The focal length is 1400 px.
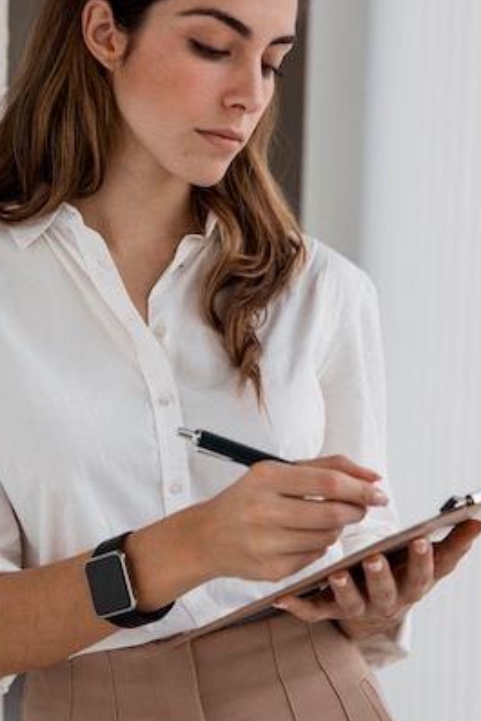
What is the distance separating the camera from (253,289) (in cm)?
165

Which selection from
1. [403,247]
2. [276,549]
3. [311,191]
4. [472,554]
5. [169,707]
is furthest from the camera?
[311,191]

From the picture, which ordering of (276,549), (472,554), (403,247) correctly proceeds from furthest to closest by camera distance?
(403,247) > (472,554) > (276,549)

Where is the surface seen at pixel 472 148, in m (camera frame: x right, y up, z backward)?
(0.48, 0.44, -2.93)

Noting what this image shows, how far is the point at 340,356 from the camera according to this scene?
1.73 metres

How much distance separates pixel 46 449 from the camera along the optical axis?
4.85 ft

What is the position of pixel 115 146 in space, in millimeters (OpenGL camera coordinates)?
(-150, 256, -1670)

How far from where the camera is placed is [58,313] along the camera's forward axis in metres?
1.56

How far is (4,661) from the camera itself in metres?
1.40

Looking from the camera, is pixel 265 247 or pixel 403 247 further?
pixel 403 247

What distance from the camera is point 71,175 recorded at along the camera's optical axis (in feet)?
5.40

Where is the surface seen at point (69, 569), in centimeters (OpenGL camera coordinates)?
(-17, -20, -136)

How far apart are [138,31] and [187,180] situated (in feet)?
0.58

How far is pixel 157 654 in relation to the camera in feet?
4.84

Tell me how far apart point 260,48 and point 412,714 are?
2265 mm

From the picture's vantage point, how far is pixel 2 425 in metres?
1.47

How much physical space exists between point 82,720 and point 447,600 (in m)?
1.69

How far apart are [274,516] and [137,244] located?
57cm

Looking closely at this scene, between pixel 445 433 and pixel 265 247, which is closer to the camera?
pixel 265 247

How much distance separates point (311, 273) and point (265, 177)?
0.14 meters

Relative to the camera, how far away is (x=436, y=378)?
3.19 metres

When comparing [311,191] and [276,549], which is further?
[311,191]

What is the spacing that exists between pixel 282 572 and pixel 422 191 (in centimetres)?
227
